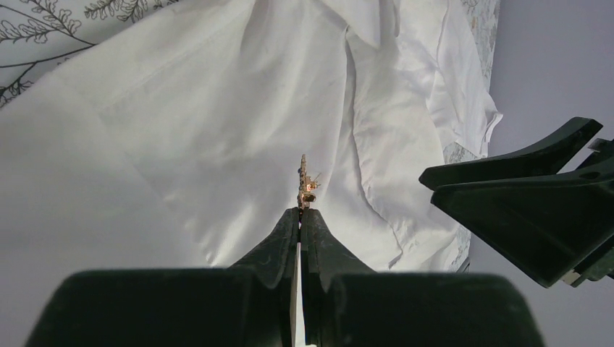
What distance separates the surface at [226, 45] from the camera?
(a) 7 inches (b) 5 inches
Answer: (a)
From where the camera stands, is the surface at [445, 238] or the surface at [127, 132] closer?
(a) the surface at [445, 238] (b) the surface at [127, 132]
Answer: (b)
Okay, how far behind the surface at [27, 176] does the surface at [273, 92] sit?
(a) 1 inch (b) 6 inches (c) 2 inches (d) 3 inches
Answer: (d)
